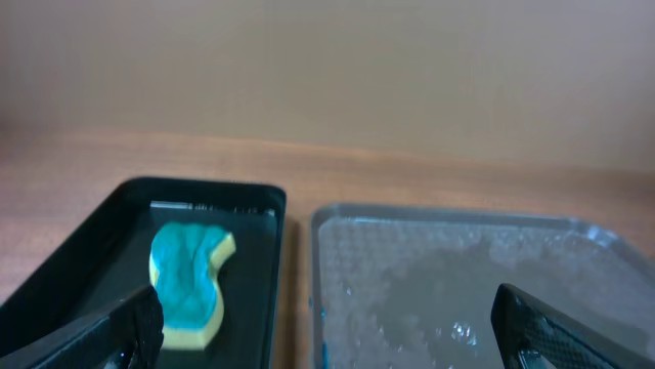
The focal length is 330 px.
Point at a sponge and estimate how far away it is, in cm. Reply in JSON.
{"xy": [191, 249], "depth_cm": 30.3}
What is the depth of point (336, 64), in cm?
54.3
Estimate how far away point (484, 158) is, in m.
0.643
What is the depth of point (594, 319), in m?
0.324
